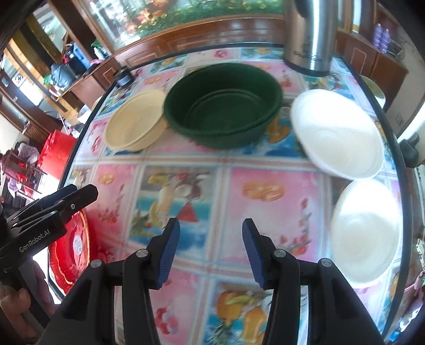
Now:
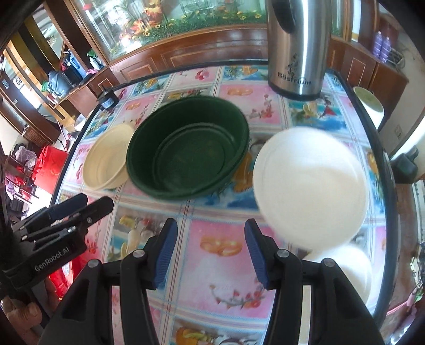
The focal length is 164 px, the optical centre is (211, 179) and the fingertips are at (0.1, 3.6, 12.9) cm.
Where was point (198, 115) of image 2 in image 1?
[228, 81]
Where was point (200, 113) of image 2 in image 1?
[229, 79]
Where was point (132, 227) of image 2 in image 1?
[164, 184]
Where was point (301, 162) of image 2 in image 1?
[324, 121]
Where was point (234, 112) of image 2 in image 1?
[264, 75]
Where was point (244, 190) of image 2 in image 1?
[278, 141]
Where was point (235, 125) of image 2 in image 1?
[265, 87]
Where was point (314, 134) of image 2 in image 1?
[335, 96]
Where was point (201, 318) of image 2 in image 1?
[248, 275]
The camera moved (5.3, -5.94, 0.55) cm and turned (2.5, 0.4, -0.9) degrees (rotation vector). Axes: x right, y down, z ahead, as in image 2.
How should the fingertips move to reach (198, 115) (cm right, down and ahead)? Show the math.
Match in image 1: (228, 81)
Lens distortion: too large to triangulate
Depth by eye ≈ 26.5 cm
Right of the camera ≈ -2.2 cm
Down from the camera ≈ -10.9 cm
Offset = (right, down, depth) - fingertips = (-2.2, -10.9, 26.5) - (0.1, 3.6, 12.9) = (-2.3, -14.5, 13.6) cm
Between the fingers? no
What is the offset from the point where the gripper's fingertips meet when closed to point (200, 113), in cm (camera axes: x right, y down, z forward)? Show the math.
Match in image 1: (229, 79)
Lens distortion: too large to triangulate
Depth by eye ≈ 25.9 cm
Right of the camera ≈ -1.8 cm
Down from the camera ≈ -11.1 cm
Offset = (right, down, depth) - fingertips = (-1.8, -11.1, 25.9) - (0.1, 3.6, 12.9) = (-1.9, -14.7, 13.0) cm
Between the fingers? no
